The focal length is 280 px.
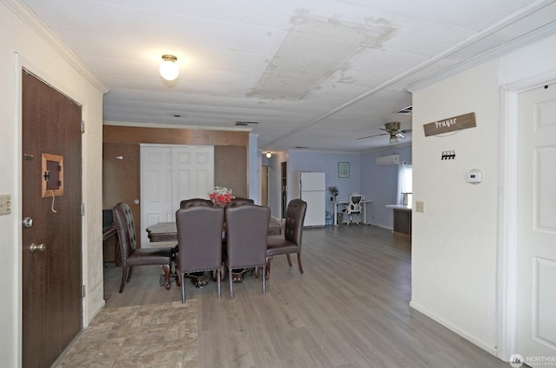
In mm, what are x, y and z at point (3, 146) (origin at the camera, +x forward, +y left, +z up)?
(1453, 1419, 194)

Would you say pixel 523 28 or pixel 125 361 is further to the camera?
pixel 125 361

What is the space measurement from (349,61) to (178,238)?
7.90 ft

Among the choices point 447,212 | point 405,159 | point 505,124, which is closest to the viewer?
point 505,124

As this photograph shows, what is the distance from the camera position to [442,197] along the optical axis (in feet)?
8.33

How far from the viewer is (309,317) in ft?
8.90

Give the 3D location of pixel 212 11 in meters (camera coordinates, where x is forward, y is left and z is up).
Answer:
(1.62, 0.38, 1.01)

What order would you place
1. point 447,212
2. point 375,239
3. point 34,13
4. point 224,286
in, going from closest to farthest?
point 34,13 < point 447,212 < point 224,286 < point 375,239

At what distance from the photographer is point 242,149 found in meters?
5.44

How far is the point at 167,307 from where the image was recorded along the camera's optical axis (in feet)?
9.63

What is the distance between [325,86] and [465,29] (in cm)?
133

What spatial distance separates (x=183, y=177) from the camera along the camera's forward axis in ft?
17.2

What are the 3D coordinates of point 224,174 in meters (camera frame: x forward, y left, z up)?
(5.41, 1.03, 0.18)

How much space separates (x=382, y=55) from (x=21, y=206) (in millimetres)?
2611

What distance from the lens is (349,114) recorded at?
13.2ft

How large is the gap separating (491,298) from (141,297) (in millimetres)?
3367

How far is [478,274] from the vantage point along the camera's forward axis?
2227mm

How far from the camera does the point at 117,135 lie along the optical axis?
190 inches

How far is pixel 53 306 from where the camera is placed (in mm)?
1979

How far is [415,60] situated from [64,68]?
2740mm

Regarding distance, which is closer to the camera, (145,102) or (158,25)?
(158,25)

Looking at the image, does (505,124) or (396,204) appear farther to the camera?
(396,204)

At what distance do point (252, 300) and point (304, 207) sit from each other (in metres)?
1.45
